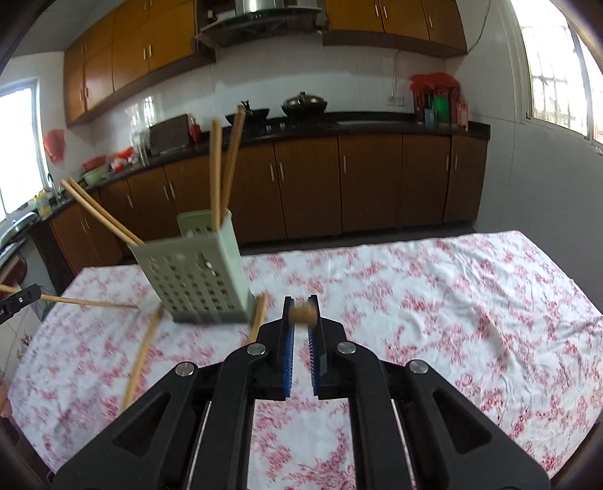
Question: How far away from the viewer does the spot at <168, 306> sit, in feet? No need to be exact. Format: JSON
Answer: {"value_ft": 1}

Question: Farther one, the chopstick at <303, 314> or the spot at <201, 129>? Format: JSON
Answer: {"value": "spot at <201, 129>"}

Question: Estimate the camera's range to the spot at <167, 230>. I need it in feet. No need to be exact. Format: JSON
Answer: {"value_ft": 5}

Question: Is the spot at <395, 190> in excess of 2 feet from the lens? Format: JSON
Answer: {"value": true}

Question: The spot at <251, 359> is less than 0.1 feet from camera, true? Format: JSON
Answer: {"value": false}

